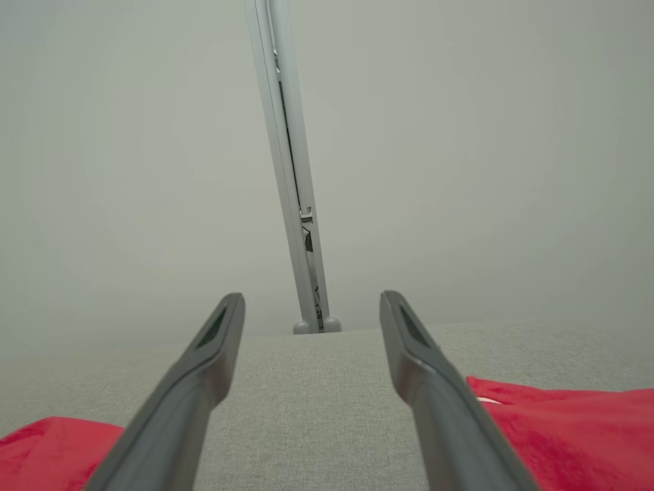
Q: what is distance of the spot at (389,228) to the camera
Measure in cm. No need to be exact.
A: 70 centimetres
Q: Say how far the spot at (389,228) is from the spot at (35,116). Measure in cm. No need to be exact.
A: 78 centimetres
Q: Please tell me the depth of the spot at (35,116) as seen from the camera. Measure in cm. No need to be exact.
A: 67 centimetres
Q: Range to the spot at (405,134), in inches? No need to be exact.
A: 26 inches
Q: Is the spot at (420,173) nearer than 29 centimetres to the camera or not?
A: no
